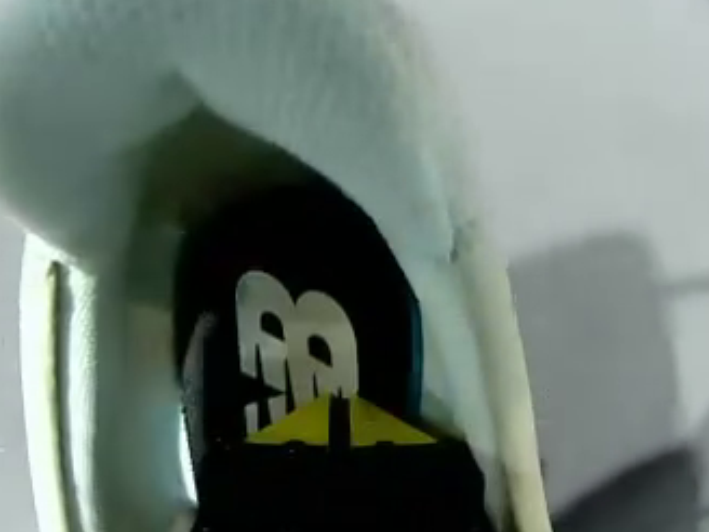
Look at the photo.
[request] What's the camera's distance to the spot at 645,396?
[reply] around 15.1 cm
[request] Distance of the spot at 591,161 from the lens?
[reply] around 15.4 cm
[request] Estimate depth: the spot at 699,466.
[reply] around 15.3 cm
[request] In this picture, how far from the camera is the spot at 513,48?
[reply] around 15.4 cm
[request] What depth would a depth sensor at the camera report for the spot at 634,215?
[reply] around 15.5 cm
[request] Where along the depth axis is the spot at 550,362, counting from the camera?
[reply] around 14.8 cm
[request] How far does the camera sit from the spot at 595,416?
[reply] around 14.9 cm
